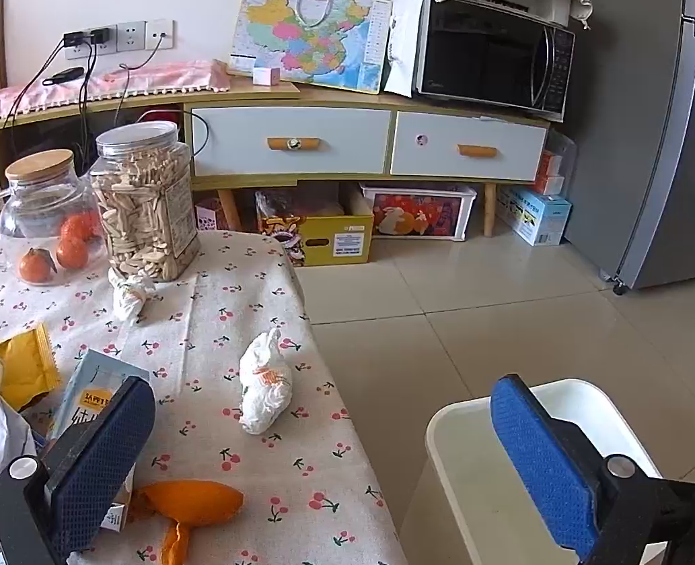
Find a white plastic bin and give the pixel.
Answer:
(460, 500)

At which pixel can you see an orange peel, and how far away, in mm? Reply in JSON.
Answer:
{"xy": [191, 507], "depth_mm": 195}

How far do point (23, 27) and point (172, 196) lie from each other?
42.79 inches

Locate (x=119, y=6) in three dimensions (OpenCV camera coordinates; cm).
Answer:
(-62.6, -76.4, 83.3)

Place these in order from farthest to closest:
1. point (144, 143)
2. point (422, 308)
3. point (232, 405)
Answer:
point (422, 308) → point (144, 143) → point (232, 405)

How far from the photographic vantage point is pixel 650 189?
87.9 cm

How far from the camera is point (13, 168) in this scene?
0.33m

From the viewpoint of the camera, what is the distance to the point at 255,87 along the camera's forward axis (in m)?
0.89

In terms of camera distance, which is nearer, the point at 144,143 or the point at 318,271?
the point at 144,143

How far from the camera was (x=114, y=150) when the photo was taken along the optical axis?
324mm

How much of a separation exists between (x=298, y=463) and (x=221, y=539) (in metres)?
0.08

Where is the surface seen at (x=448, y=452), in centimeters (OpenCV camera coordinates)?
(10.3, 17.1, 38.7)

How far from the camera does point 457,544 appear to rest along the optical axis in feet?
0.88

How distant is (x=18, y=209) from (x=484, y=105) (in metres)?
1.05

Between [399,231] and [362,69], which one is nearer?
[362,69]

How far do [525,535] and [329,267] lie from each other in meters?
0.76

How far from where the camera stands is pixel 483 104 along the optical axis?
98.8cm

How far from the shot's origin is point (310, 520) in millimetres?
222

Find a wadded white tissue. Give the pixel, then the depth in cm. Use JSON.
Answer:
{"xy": [265, 386], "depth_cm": 27.7}

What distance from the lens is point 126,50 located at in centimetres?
91.3
